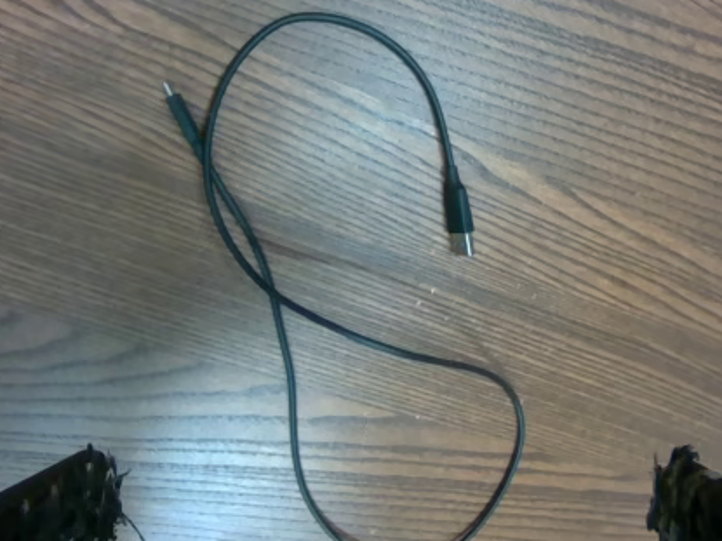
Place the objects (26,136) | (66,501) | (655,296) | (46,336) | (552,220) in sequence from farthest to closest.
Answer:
(655,296) → (552,220) → (46,336) → (26,136) → (66,501)

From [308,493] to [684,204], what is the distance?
0.29 metres

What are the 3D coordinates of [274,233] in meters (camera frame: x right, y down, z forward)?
(-0.046, -0.019, 0.303)

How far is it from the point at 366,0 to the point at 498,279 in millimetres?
167

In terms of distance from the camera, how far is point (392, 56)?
291 mm

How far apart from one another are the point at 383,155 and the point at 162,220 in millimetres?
118

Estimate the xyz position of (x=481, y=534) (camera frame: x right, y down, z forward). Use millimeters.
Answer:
(81, 179, 372)

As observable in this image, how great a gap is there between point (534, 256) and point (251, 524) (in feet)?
0.77

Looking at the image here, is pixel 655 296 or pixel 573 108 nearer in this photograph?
pixel 573 108

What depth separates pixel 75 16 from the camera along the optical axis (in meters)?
0.27

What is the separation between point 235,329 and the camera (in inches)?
12.26

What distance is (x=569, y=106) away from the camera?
0.31m

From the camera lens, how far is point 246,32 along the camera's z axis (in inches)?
10.94

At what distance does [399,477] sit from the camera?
0.35m

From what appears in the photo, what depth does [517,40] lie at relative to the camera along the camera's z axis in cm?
30.0

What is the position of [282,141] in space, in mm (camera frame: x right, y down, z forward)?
(-39, -65, 292)

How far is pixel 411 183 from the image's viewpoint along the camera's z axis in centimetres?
30.9

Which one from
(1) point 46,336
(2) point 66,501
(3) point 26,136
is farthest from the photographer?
(1) point 46,336

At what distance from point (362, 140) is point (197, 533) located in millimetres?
248

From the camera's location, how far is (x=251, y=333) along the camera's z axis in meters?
0.31

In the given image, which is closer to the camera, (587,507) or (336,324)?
(336,324)

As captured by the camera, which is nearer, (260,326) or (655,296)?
(260,326)

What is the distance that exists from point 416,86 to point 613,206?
0.14 m
